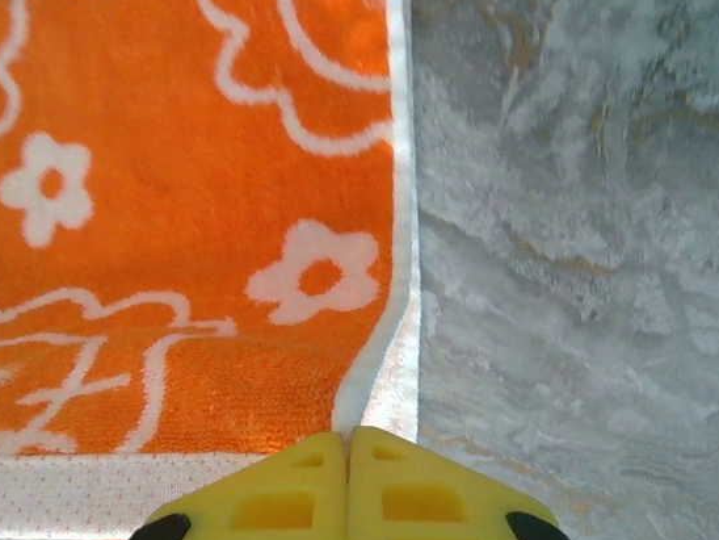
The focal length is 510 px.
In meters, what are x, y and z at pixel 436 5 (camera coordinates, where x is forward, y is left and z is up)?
(0.193, -0.029, 0.100)

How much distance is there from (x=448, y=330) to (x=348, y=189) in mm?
62

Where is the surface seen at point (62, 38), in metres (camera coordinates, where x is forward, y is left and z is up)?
(0.219, 0.132, 0.102)

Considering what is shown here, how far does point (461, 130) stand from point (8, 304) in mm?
197

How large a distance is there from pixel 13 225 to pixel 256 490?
211 mm

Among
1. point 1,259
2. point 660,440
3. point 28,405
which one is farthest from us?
point 1,259

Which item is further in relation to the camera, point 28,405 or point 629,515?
point 629,515

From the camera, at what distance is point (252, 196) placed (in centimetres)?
19.6

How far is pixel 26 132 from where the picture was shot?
0.733 feet

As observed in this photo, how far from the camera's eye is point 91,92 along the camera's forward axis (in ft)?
0.706

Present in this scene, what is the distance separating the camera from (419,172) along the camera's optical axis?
191mm

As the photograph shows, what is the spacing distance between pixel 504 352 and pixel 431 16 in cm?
12.8

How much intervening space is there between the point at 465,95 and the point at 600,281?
82mm

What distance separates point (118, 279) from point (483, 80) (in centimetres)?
16.2

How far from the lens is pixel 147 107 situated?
0.683 feet

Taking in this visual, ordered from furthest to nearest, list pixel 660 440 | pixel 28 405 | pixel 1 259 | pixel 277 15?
pixel 1 259 → pixel 277 15 → pixel 660 440 → pixel 28 405

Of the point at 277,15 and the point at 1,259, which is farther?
the point at 1,259

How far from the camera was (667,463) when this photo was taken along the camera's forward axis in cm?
16.8

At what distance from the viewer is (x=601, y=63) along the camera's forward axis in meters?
0.179

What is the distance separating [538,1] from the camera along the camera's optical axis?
185 millimetres

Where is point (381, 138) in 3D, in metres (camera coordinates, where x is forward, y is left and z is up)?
(0.187, -0.008, 0.048)

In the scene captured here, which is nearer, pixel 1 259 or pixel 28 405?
pixel 28 405

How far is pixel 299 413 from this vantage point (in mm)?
113
